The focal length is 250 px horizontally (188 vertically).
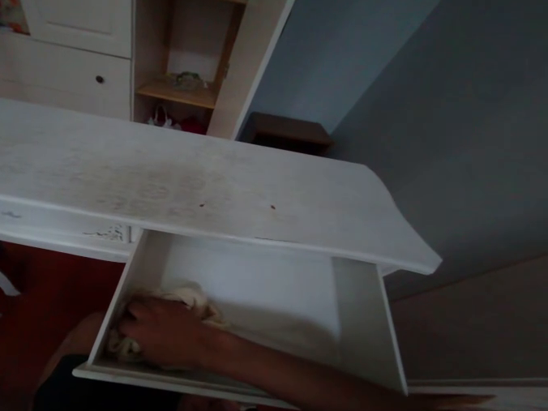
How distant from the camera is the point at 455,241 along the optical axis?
0.967m

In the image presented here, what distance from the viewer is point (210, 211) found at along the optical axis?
0.391 m

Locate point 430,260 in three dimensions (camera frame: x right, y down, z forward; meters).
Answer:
(0.227, 0.119, 0.488)

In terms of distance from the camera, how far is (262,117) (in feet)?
6.201

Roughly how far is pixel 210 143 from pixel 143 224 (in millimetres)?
352

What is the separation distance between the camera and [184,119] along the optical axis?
5.255 ft

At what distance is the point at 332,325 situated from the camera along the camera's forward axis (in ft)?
1.476

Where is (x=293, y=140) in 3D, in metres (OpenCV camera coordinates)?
(0.088, -0.523, 1.802)

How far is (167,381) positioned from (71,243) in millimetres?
342

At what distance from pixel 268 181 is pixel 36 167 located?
0.412 m

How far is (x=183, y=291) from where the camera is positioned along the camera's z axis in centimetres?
33.1

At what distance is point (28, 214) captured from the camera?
305 mm

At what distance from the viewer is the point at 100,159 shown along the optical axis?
0.402 m

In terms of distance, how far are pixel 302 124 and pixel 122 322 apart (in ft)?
6.476

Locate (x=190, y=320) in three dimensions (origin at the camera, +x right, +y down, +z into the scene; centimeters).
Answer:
(-9.0, 17.6, 25.9)

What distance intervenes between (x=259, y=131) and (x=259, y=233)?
4.981 ft

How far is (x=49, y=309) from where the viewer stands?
0.656m
